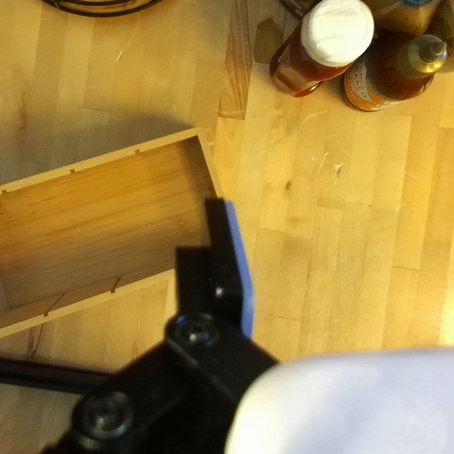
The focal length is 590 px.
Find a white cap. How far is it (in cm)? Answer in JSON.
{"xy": [338, 22], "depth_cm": 46.5}
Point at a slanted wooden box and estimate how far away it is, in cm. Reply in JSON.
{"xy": [59, 239], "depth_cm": 61.4}
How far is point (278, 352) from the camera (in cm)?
61.3
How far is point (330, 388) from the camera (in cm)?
7.6
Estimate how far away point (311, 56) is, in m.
0.47
